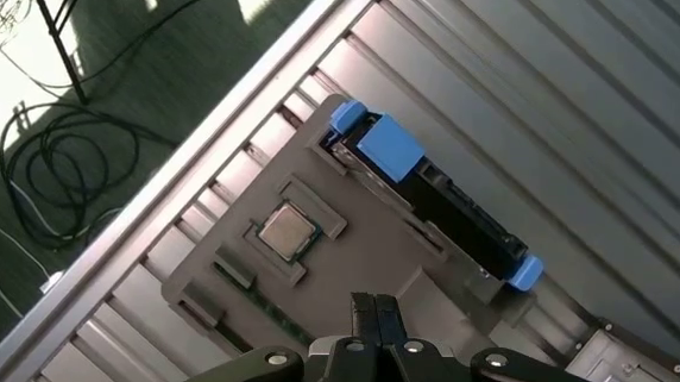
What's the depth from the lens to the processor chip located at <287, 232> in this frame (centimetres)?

35.1 cm

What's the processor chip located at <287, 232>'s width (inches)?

1.4 in

